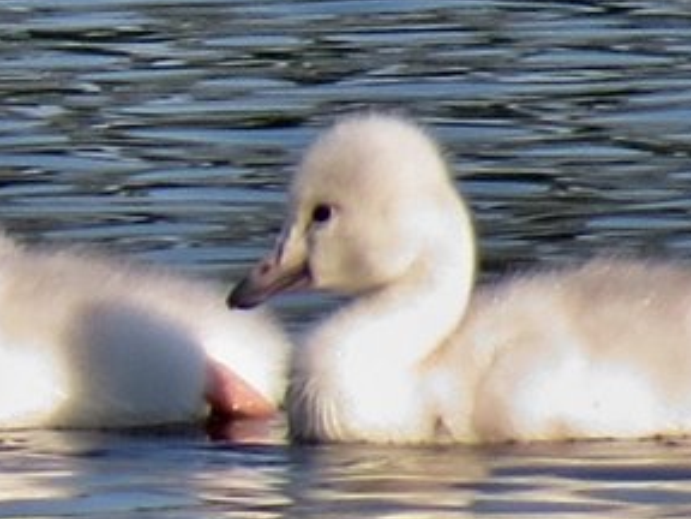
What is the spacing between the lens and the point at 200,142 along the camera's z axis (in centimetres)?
1527

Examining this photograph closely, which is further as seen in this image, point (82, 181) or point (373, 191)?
point (82, 181)

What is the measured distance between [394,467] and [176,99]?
189 inches

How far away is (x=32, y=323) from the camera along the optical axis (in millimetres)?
12146

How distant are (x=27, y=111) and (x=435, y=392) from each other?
4.54 metres

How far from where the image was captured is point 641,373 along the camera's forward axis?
11.7 metres

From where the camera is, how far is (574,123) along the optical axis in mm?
15507

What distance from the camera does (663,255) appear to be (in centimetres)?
1320

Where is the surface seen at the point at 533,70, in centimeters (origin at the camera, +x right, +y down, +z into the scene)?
(62, -62, 1648)

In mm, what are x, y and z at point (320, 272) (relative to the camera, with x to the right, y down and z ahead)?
(-60, 31, 11840)

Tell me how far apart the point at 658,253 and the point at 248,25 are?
14.2 ft

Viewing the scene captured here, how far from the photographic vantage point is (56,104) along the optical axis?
16.1 m

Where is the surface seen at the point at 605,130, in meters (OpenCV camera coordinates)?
(0.80, -0.39, 15.34)

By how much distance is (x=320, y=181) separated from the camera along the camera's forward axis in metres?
11.7

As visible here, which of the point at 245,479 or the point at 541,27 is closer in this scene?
the point at 245,479

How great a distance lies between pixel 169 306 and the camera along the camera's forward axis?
482 inches

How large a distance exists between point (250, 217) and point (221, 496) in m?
3.13

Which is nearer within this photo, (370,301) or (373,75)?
(370,301)

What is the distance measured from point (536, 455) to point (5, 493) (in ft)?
4.08

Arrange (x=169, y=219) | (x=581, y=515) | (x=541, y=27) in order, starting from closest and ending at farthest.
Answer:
(x=581, y=515), (x=169, y=219), (x=541, y=27)

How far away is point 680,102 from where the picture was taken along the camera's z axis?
51.9ft

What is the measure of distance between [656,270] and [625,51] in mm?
4974

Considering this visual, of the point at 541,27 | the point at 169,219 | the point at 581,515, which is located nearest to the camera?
the point at 581,515
